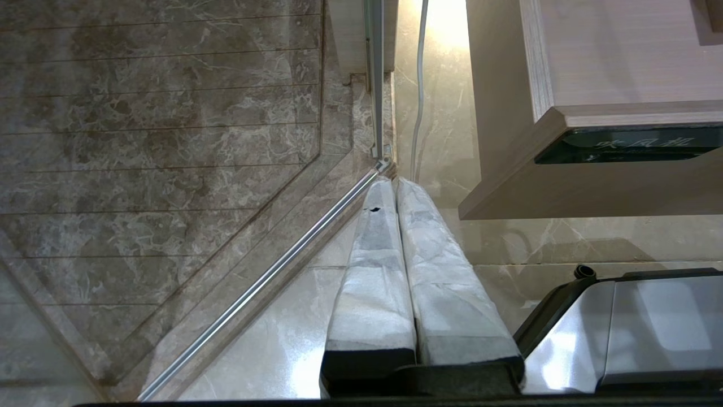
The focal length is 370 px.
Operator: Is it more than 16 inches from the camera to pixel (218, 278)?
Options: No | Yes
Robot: Yes
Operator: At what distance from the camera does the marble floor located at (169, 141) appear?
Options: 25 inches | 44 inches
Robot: 25 inches
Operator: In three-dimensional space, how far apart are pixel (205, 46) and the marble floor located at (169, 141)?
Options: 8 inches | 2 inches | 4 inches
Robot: 8 inches
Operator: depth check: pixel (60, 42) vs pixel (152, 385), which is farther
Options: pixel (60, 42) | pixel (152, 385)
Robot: pixel (60, 42)
